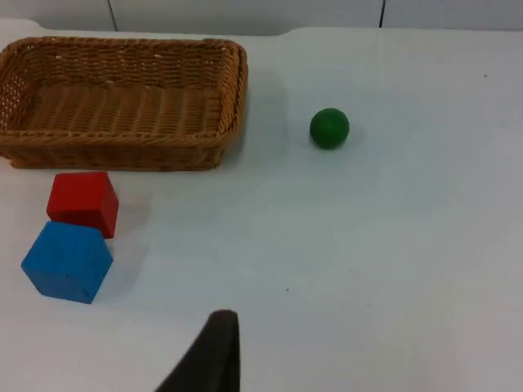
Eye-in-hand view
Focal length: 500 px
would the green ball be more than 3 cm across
yes
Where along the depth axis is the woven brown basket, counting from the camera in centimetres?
52.4
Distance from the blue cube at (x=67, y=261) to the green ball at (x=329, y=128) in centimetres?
29.7
